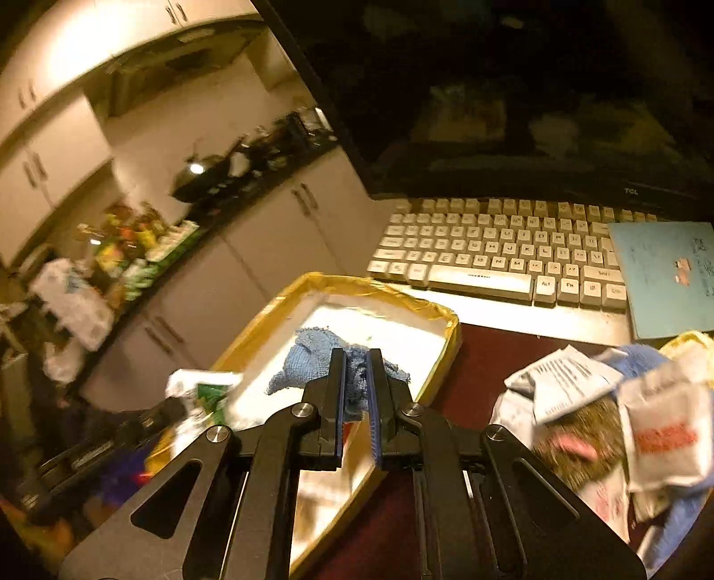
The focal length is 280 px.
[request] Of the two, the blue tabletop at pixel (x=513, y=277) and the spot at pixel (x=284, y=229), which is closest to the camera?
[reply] not found
[request] Where in the image can you see a sachet?
[reply] (x=201, y=393)
[request] How far is the white keyboard at pixel (x=496, y=254) from me, looking through this camera, in millimetres? No need to be exact. Digits only.
[reply] 252
[request] Point to a dark red tabletop, then give the depth in millimetres.
[reply] (x=478, y=366), 208 millimeters
[request] How far is the spot at pixel (x=344, y=330) from where the picture was taken, in millimetres? No need to be exact. Digits only.
[reply] 294
[request] how far is it the spot at pixel (x=560, y=178) to the spot at pixel (x=161, y=313)
(Unit: millimetres) No need to be exact. Digits only.
[reply] 1016
